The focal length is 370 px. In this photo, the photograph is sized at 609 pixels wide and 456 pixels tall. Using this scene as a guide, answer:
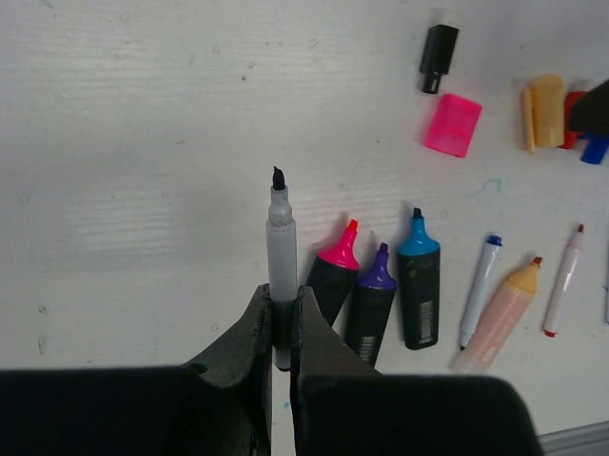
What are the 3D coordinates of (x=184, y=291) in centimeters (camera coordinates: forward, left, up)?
(21.4, 7.3, -3.5)

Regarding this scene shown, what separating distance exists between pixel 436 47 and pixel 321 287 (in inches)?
5.71

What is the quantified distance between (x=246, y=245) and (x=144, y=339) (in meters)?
0.083

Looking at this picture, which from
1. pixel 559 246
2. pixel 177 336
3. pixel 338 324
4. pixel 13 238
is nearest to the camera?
pixel 13 238

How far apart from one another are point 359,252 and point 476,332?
0.112m

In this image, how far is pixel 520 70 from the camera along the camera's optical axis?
0.218 m

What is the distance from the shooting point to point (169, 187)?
0.196m

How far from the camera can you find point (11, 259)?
189mm

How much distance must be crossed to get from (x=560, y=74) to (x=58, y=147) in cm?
28.6

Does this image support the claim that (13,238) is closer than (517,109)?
Yes

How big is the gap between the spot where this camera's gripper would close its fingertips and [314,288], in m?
0.070

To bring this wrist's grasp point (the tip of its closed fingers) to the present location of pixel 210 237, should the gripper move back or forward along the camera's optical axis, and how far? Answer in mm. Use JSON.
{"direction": "forward", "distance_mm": 60}

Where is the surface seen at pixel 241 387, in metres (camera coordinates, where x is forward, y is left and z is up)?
(0.065, 0.012, -0.027)

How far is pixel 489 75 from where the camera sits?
21.5 centimetres

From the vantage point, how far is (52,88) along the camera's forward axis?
0.172 metres

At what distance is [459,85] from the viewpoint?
0.700 feet

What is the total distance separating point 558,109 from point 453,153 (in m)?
0.065

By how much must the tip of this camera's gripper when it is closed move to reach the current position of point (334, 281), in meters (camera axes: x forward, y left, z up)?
(0.067, -0.022, -0.005)

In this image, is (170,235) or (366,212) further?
(366,212)

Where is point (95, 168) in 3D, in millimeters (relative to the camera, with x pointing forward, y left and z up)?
(185, 108, 32)

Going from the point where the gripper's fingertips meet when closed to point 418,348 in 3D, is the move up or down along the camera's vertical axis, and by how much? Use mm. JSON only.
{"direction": "down", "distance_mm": 55}

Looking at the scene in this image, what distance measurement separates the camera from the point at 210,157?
7.70 inches

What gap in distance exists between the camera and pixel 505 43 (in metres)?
0.212

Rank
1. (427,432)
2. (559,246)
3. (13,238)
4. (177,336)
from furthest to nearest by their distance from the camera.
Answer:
1. (559,246)
2. (177,336)
3. (13,238)
4. (427,432)

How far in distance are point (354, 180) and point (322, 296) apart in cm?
7.1

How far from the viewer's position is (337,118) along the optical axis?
0.204 m
